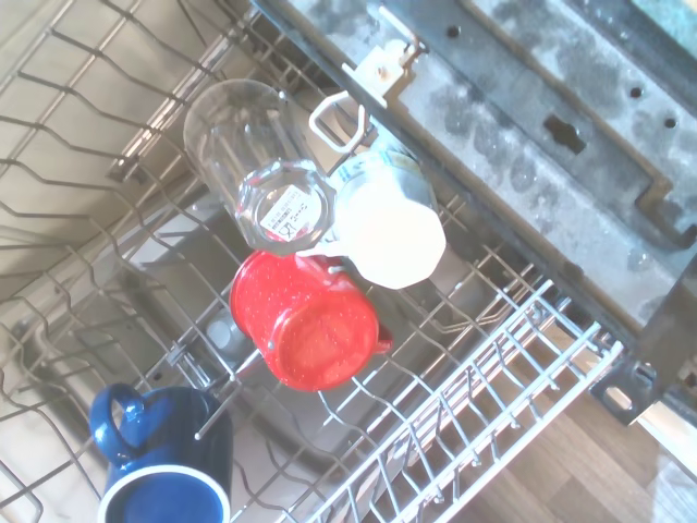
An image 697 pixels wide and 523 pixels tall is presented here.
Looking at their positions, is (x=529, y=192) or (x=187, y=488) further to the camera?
(x=187, y=488)

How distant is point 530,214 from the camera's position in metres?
0.291

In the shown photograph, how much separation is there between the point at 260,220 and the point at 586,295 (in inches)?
7.96

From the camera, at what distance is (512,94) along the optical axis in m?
0.291

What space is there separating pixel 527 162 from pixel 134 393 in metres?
0.336

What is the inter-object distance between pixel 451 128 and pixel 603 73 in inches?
2.70

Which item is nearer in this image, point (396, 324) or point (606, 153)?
point (606, 153)

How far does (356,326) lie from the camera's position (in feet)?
1.410

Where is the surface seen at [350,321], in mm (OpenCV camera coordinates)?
(-5, 37, 428)

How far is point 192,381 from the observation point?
547mm

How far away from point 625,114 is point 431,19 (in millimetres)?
94

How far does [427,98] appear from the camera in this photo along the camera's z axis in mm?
293

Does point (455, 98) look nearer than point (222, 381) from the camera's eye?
Yes

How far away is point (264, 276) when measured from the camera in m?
0.450

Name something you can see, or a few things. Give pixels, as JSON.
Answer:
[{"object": "clear glass", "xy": [263, 173]}]

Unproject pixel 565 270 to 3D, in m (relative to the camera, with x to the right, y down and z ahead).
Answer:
(0.093, 0.003, 0.294)

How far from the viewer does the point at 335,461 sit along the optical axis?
53.9 centimetres

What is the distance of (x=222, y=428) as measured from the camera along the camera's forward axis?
0.495 meters
